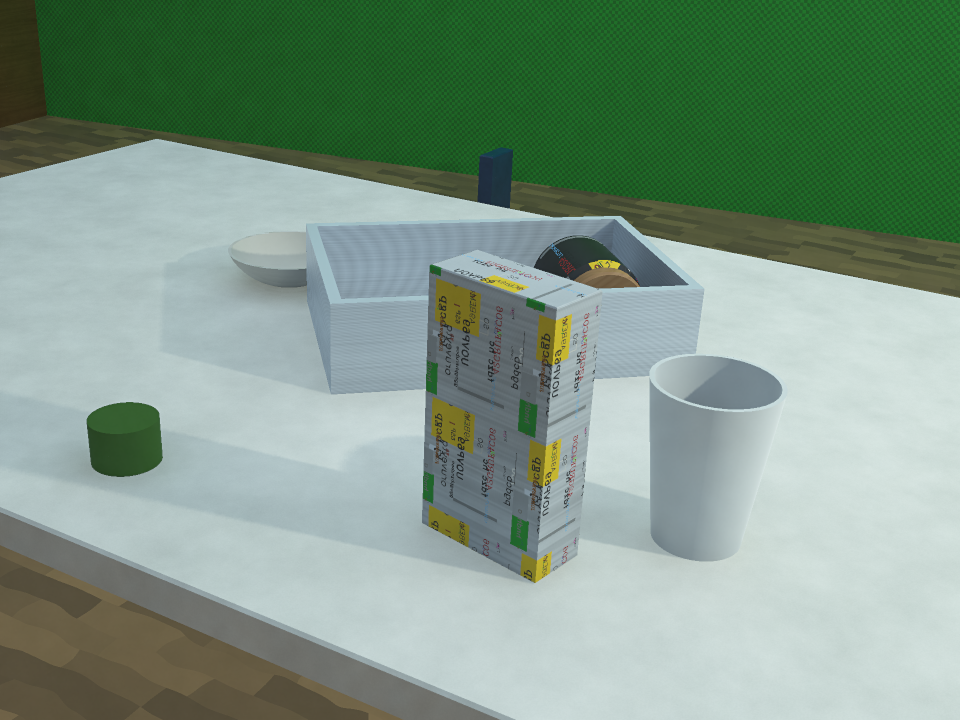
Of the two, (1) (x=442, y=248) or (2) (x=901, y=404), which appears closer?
(2) (x=901, y=404)

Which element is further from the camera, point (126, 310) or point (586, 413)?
point (126, 310)

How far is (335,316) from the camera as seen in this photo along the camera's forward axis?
0.846m

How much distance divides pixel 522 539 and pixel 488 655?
0.080m

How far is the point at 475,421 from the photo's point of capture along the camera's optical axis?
651mm

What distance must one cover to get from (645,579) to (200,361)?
16.89 inches

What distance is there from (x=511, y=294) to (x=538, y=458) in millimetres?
93

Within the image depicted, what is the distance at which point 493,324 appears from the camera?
0.619 meters

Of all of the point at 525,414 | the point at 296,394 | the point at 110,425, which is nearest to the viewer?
the point at 525,414

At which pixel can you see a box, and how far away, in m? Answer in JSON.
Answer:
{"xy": [508, 409], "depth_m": 0.630}

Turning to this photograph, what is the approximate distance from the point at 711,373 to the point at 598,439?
0.142 m

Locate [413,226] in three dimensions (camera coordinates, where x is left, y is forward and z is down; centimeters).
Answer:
(6.1, 103.3, -12.2)

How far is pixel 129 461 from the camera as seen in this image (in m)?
0.741

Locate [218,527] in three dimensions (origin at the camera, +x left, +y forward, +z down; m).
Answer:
(0.161, 0.695, 0.103)

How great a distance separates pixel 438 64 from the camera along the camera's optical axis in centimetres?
406.4

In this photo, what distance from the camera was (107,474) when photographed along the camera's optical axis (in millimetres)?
745

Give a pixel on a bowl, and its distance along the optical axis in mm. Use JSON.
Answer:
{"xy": [273, 256], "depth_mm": 1129}

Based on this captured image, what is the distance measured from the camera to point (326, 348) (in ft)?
2.913

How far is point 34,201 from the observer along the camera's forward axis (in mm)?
1294
